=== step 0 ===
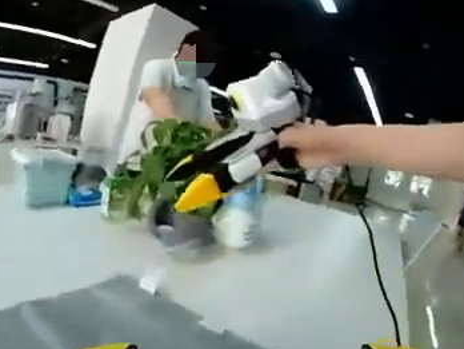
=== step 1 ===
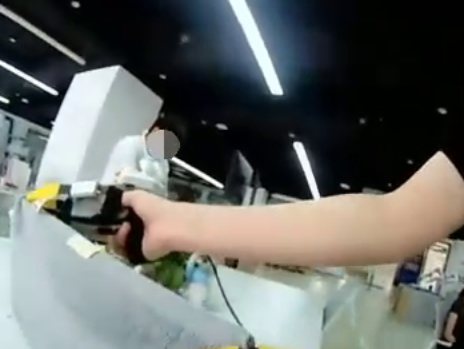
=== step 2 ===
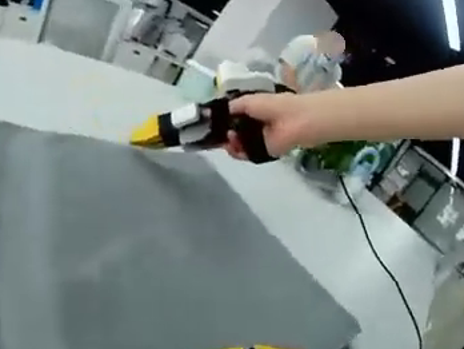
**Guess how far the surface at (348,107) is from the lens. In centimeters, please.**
About 26.3 cm

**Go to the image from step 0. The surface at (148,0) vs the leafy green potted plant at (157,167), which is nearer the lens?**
The leafy green potted plant at (157,167)

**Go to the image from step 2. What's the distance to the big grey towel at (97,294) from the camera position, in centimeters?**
About 16.0 cm

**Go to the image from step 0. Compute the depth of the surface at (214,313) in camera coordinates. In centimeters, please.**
About 36.1 cm

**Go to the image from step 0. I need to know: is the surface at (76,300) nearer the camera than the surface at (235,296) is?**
Yep

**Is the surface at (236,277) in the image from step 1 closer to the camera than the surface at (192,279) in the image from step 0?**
Nope

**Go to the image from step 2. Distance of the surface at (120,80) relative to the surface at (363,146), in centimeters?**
About 77.3 cm

